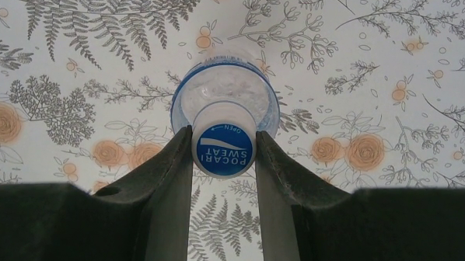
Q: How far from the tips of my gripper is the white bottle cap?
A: Approximately 2.5 centimeters
